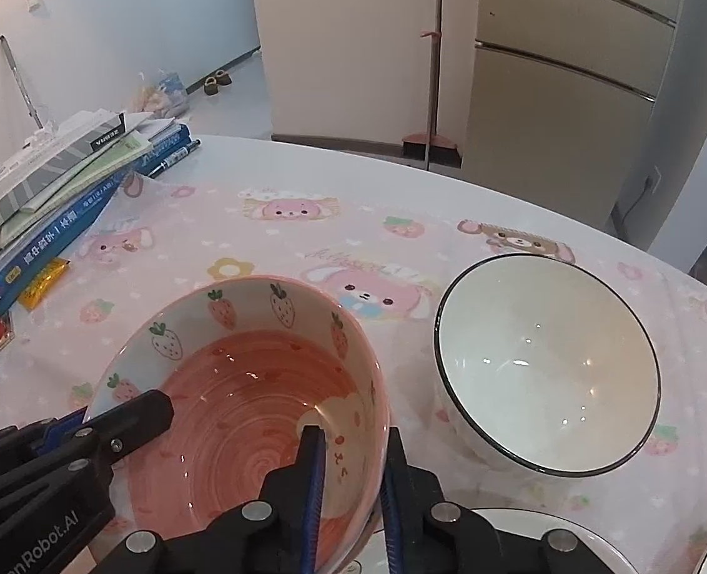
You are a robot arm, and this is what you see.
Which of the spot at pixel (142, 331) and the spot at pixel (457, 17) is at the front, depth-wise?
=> the spot at pixel (142, 331)
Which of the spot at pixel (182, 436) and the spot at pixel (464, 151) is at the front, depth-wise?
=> the spot at pixel (182, 436)
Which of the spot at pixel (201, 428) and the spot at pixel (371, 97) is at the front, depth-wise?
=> the spot at pixel (201, 428)
